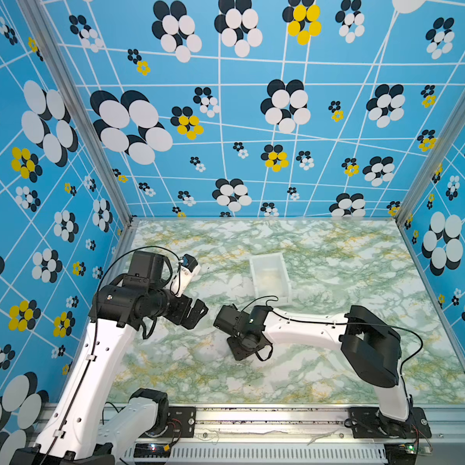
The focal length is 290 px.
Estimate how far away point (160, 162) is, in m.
1.055
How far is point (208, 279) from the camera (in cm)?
103.5
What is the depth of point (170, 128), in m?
0.953
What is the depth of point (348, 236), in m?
1.166
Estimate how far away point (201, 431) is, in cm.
74.1
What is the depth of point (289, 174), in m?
1.109
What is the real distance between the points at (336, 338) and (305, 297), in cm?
48.9
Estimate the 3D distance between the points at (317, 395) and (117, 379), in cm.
57.2
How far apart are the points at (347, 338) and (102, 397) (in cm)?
39.5
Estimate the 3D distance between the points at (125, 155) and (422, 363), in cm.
119.0
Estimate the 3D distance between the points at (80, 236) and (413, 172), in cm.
121.4
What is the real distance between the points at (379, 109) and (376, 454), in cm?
97.9
